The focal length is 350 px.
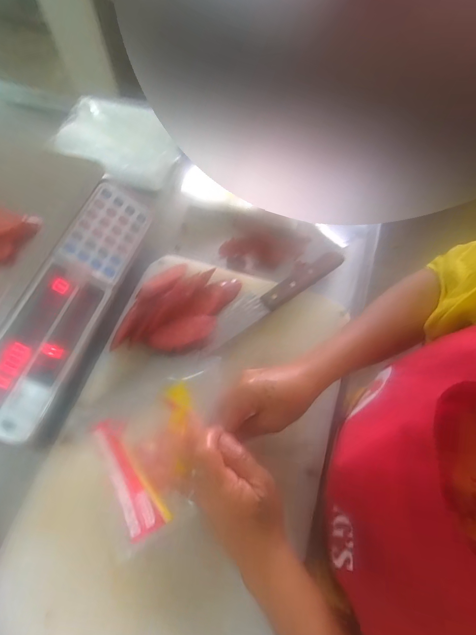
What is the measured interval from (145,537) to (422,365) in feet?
1.02

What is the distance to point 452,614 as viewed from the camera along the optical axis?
186mm

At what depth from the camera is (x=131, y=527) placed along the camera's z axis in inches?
14.14

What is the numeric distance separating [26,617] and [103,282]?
352 mm

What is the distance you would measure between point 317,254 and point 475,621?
46.0 cm

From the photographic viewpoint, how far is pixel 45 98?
0.71 meters

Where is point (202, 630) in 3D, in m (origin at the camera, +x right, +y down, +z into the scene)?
(-0.033, 0.290, 0.323)

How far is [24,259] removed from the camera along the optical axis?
0.41 meters

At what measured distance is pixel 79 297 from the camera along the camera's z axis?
44.4 cm

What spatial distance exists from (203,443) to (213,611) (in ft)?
0.55

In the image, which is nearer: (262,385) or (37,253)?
(262,385)

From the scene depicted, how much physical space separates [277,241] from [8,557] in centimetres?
50.6

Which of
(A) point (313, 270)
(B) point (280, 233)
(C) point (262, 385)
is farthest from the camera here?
(B) point (280, 233)

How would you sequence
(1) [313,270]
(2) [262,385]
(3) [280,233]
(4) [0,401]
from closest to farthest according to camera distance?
(2) [262,385] → (4) [0,401] → (1) [313,270] → (3) [280,233]

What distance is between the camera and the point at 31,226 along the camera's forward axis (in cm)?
41.5

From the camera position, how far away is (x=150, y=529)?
356 millimetres

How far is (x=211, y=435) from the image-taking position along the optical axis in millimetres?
311

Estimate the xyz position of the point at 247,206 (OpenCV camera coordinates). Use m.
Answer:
(0.015, -0.175, 0.558)

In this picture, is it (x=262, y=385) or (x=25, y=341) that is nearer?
(x=262, y=385)

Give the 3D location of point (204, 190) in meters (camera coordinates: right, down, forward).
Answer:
(-0.053, -0.202, 0.565)

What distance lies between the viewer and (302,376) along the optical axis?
347 mm

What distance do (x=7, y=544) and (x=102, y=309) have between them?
26.7cm
